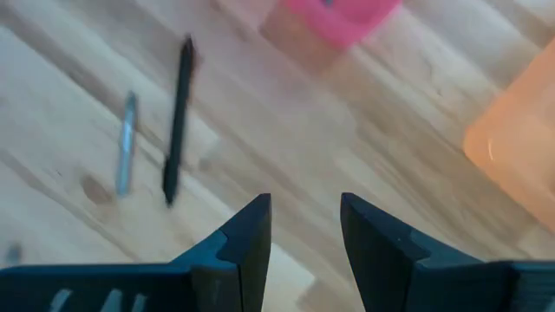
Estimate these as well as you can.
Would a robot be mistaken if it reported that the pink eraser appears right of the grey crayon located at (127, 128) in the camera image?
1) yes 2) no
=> 2
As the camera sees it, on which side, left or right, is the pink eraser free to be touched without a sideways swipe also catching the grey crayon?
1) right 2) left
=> 1
